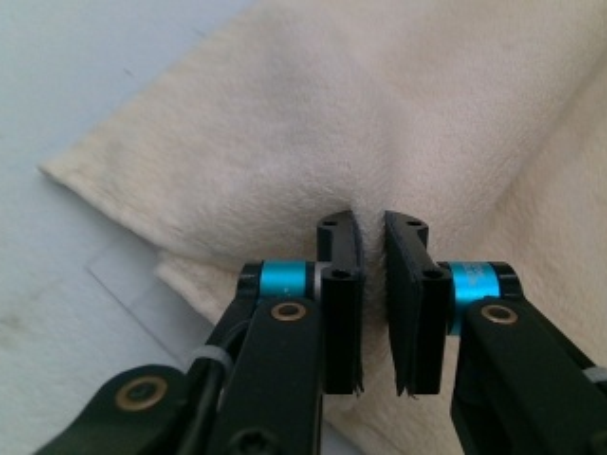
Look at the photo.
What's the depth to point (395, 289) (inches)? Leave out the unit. 3.6
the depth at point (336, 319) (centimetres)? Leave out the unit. 7.9
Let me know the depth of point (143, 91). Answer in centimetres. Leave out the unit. 18.8
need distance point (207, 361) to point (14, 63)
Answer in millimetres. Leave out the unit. 204
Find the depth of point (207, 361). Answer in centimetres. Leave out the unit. 6.6
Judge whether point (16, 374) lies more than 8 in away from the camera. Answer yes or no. no
